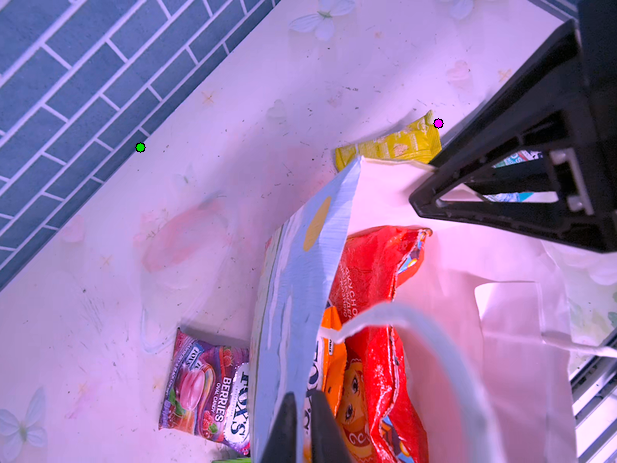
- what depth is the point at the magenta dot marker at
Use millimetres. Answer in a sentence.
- As far as I can tell, the point at the magenta dot marker is 425 millimeters from the camera.
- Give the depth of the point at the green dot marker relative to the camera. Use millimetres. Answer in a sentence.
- Along the camera's viewing axis, the point at the green dot marker is 494 millimeters out.
